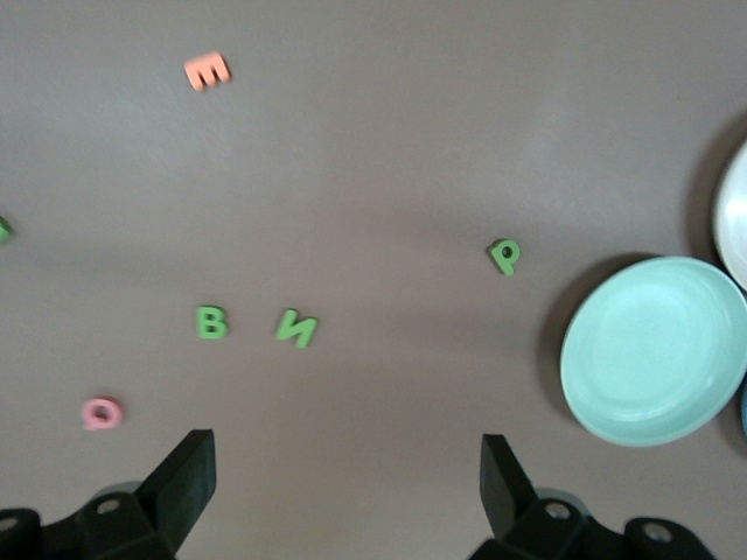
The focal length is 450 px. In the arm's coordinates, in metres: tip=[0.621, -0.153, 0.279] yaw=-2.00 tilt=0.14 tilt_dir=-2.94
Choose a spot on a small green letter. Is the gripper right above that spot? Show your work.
Small green letter: at (211, 317)
Going straight down, the gripper lands at: (341, 290)
Error right in the image ~ -0.128 m
Error up in the image ~ -0.022 m
Image right, in the arm's axes = (cos(yaw), sin(yaw)) = (cos(-2.00), sin(-2.00)) = (-0.416, -0.909)
Image up, in the arm's axes = (-sin(yaw), cos(yaw)) = (0.909, -0.416)
Move = error right * image right + error up * image up = -0.128 * (-0.416, -0.909) + (-0.022) * (0.909, -0.416) = (0.033, 0.126) m
Target = tip + move = (0.621, -0.153) + (0.033, 0.126) = (0.654, -0.027) m
Distance to move = sqrt(0.033**2 + 0.126**2) = 0.130 m
Lined up (within 0.02 m)? 0.130 >= 0.02, so no
